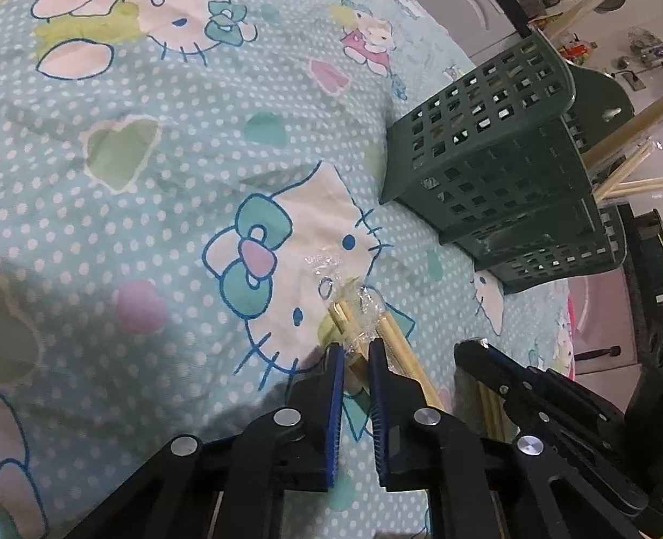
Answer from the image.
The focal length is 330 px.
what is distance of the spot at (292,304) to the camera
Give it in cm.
12.4 cm
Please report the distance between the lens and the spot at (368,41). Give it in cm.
22.9 cm
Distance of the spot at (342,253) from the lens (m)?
0.148 m
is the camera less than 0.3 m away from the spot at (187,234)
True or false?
true
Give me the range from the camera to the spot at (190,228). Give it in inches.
4.1 in
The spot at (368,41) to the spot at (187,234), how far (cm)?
23.1 cm
